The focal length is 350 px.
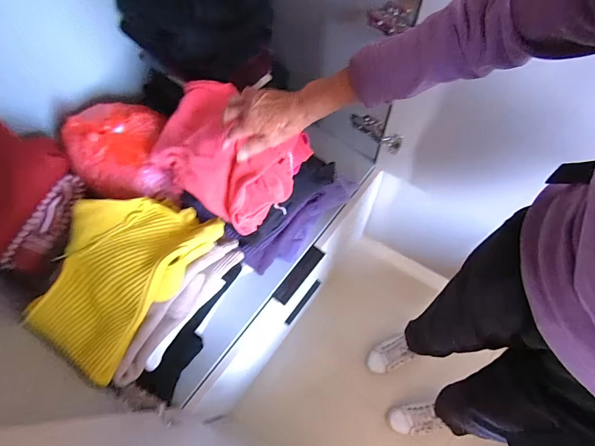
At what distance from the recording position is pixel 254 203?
1.882 feet

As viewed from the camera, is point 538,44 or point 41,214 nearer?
point 538,44

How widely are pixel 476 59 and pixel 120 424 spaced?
63.4 cm

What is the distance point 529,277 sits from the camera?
0.40 meters

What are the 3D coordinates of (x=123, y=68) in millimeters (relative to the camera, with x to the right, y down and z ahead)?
(-419, -371, 838)

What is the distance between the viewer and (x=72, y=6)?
706 mm

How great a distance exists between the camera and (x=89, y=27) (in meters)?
0.75

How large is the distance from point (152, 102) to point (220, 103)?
0.38m

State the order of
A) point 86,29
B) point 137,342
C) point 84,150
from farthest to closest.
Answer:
1. point 86,29
2. point 84,150
3. point 137,342

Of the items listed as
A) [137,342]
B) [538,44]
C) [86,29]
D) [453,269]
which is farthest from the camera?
[453,269]

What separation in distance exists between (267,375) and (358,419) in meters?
0.35

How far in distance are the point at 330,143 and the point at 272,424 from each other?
3.026 ft

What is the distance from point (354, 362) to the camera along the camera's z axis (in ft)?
4.41

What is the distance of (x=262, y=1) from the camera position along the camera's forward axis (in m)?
0.68

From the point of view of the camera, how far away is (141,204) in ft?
1.90

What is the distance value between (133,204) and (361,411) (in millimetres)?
1041

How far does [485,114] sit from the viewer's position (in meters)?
0.58

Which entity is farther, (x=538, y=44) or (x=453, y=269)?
(x=453, y=269)

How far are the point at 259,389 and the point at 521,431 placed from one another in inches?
35.72

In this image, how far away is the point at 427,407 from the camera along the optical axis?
3.386 feet

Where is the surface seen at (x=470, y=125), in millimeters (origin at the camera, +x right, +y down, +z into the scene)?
(309, -174, 616)

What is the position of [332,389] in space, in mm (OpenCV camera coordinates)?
(130, 609, 1259)

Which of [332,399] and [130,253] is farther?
[332,399]
